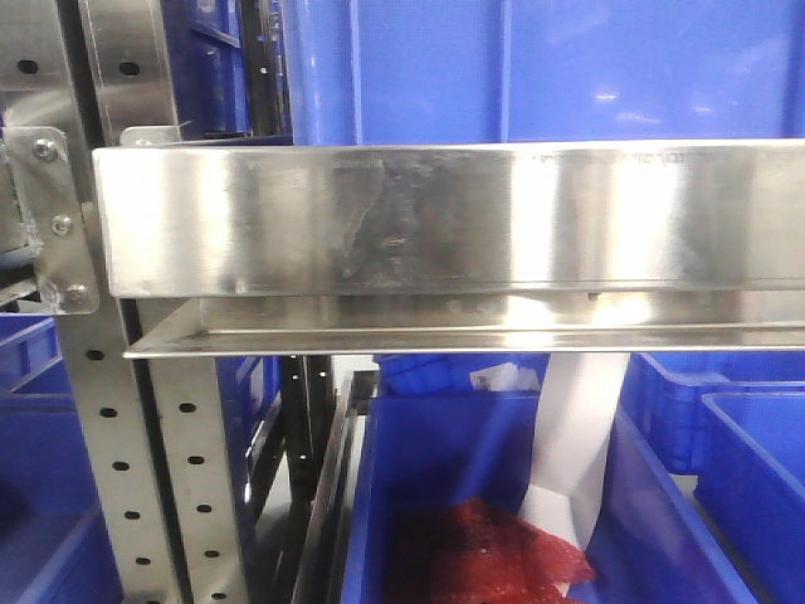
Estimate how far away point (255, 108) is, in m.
1.05
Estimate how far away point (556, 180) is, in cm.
28.0
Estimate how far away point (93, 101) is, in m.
0.40
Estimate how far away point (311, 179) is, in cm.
28.1
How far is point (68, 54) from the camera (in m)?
0.38
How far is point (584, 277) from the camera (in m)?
0.29
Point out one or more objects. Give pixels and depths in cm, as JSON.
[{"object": "blue bin", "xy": [50, 500], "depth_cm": 93.6}, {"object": "blue bin on upper shelf", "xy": [365, 72], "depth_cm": 28.3}, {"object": "blue bin with red contents", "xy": [406, 452], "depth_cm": 92.0}, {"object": "blue bin right lower shelf", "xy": [750, 478], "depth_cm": 80.2}]
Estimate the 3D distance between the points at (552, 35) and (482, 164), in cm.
6.7
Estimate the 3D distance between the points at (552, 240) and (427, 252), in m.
0.06
